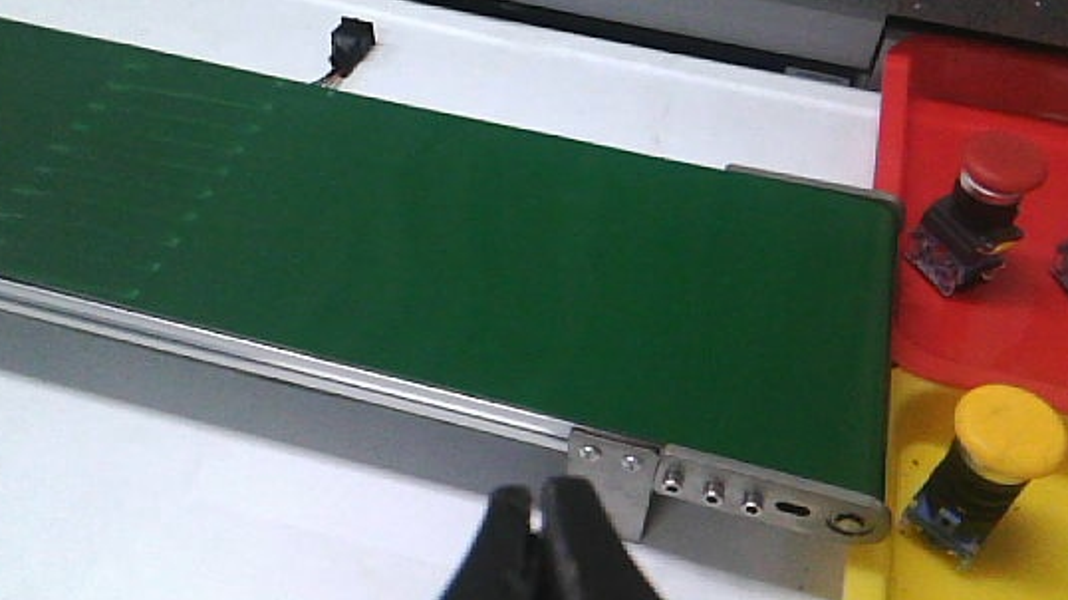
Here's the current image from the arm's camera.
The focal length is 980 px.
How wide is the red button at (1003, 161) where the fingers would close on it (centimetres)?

3.5cm

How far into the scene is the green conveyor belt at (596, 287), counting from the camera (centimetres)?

39.1cm

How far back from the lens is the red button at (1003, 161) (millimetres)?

432mm

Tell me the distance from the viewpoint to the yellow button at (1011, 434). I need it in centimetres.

34.3cm

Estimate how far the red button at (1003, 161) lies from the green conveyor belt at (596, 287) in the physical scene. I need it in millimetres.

193mm

